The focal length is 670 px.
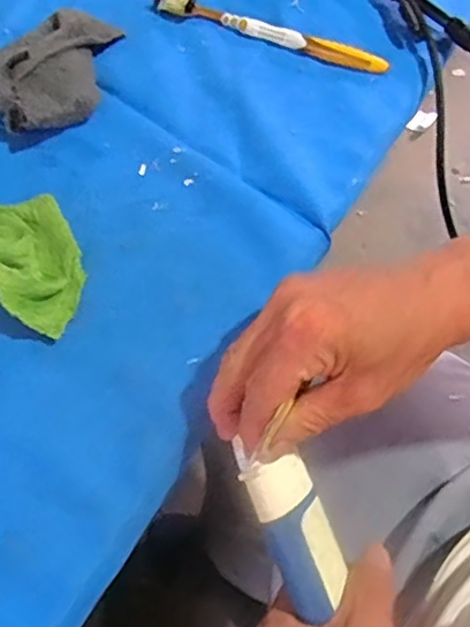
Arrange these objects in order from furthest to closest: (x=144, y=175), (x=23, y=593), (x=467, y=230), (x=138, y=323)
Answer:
(x=467, y=230) → (x=144, y=175) → (x=138, y=323) → (x=23, y=593)

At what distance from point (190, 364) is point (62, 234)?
11.8cm

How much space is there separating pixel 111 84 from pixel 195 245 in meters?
0.151

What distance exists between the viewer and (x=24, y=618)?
34.4 cm

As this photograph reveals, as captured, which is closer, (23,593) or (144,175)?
(23,593)

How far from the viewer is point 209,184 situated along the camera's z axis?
43.5 cm

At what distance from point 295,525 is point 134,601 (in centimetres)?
64.3

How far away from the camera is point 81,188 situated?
0.442 m

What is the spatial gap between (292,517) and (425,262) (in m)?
0.146

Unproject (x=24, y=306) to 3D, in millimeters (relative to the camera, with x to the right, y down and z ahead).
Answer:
(-124, -4, 389)

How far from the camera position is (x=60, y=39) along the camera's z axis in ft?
1.503

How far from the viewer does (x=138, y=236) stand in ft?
1.401

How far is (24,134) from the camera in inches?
17.97

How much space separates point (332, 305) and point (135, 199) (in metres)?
0.184

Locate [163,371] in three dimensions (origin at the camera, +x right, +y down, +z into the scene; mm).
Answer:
(-42, 33, 390)

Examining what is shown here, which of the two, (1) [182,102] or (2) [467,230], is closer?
(1) [182,102]

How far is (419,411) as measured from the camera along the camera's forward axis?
48.8 cm

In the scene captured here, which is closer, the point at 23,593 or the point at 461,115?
the point at 23,593

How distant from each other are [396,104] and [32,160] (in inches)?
10.15

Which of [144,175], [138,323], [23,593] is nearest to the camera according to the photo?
[23,593]

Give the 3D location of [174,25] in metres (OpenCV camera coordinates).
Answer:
(-0.047, -0.223, 0.499)

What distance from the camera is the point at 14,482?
37.3 centimetres

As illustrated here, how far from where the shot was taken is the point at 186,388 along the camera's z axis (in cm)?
38.5
